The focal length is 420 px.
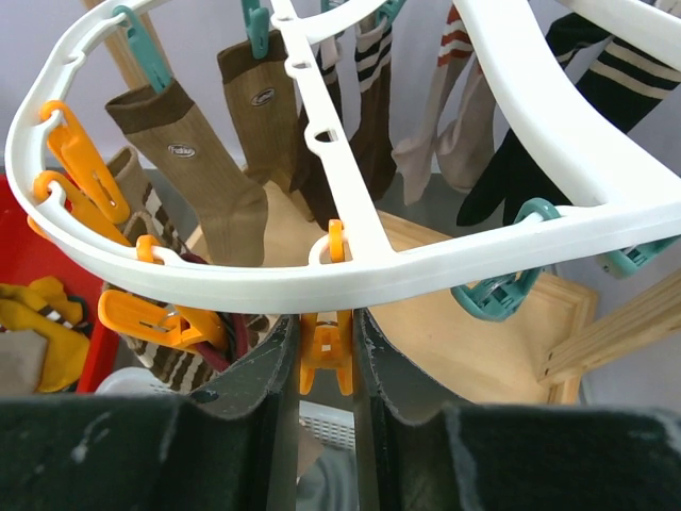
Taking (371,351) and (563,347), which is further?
(563,347)

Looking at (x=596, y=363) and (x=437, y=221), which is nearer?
(x=596, y=363)

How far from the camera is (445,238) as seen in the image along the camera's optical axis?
622 mm

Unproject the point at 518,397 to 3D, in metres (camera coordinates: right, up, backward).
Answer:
(0.238, -0.185, -0.552)

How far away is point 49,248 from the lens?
678 millimetres

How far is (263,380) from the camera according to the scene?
0.08 metres

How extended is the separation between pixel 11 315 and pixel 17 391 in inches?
3.73

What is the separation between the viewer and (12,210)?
709 millimetres

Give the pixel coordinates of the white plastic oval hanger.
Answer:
(425, 279)

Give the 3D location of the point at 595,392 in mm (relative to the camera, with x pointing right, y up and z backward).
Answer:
(339, -177, -548)

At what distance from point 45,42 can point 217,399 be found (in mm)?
723

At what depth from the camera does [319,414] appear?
1.497 feet

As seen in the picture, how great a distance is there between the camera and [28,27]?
0.56 meters

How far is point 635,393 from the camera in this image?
0.49 m

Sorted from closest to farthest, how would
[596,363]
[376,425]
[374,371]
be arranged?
[376,425], [374,371], [596,363]

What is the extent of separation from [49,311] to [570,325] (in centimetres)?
71.1

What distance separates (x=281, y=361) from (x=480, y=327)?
556 millimetres

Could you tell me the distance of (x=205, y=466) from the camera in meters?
0.04
